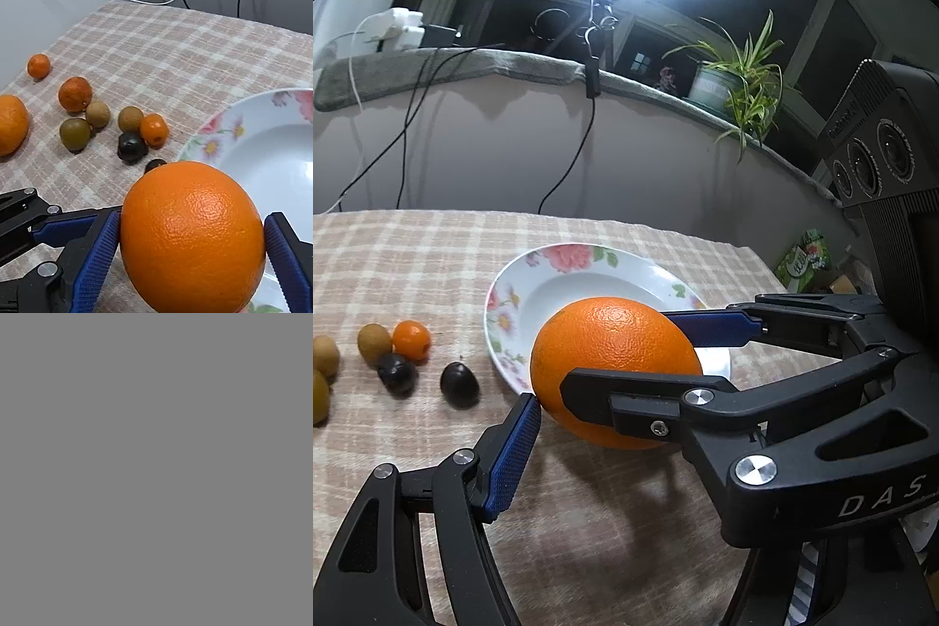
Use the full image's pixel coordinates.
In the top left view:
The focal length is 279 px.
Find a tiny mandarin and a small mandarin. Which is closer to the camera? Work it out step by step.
Tiny mandarin: at (38, 66), depth ≈ 35.4 cm
Small mandarin: at (154, 129), depth ≈ 23.4 cm
Depths: 23.4 < 35.4
Answer: small mandarin
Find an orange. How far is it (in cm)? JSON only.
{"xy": [187, 257], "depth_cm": 9.3}
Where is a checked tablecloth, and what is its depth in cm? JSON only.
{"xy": [278, 49], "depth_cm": 28.6}
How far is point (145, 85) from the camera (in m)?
0.30
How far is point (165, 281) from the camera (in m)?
0.09
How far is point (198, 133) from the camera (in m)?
0.20
